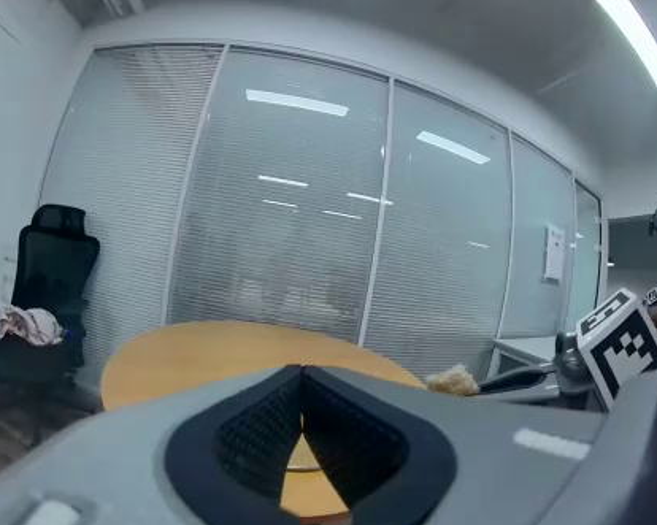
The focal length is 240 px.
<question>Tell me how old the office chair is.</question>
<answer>I can't tell the chair's age from a photo.</answer>
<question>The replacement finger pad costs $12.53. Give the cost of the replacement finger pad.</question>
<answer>$12.53</answer>
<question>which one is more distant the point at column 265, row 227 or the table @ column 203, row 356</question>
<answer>Checking the point at column 265, row 227 against the table @ column 203, row 356, the farther from the camera turns out to be the point at column 265, row 227.</answer>
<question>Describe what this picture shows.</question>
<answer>A wide-angle view from a gripper shows an office area with a round wooden table, a black chair with cloth on it, a cube with black-and-white markers, and a wall of glass panels with blinds.</answer>
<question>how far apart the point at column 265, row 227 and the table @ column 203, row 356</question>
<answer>Measured point to point, the point at column 265, row 227 and the table @ column 203, row 356 are 0.77 m apart.</answer>
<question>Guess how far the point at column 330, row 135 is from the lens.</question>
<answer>In camera coordinates, the point at column 330, row 135 has a depth of 1.32 m.</answer>
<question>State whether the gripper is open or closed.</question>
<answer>The gripper looks closed, with its fingertips meeting.</answer>
